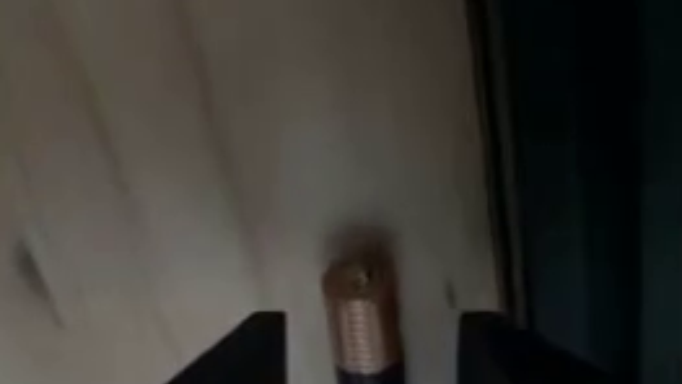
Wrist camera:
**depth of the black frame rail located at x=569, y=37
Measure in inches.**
3.4 inches

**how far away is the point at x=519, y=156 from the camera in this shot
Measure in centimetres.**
9.6 centimetres

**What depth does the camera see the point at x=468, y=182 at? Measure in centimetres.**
11.4 centimetres

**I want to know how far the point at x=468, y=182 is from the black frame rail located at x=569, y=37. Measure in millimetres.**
31 millimetres

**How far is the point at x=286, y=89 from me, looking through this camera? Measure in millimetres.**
106 millimetres

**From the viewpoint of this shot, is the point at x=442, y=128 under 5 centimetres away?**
no

